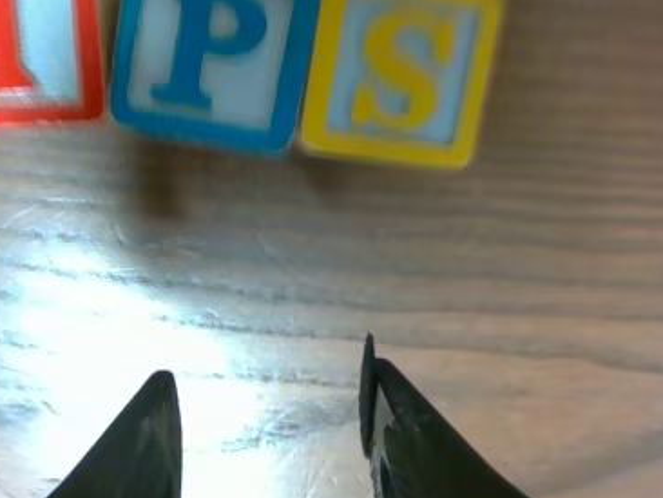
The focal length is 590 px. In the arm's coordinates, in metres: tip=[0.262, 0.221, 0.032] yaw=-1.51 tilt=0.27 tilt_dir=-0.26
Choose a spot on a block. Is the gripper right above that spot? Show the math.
Block: at (406, 26)
Going straight down, the gripper lands at: (243, 326)
Gap right in the image ~ 0.024 m
Gap up in the image ~ 0.063 m
Image right, in the arm's axes = (cos(yaw), sin(yaw)) = (cos(-1.51), sin(-1.51)) = (0.061, -0.998)
Image up, in the arm's axes = (-sin(yaw), cos(yaw)) = (0.998, 0.061)
Move = gap right * image right + gap up * image up = 0.024 * (0.061, -0.998) + 0.063 * (0.998, 0.061) = (0.064, -0.020) m
Goal = tip + move = (0.262, 0.221) + (0.064, -0.020) = (0.326, 0.201) m
Length of the move = sqrt(0.064**2 + (-0.020)**2) = 0.067 m
Lined up (within 0.02 m)? 0.067 >= 0.02, so no
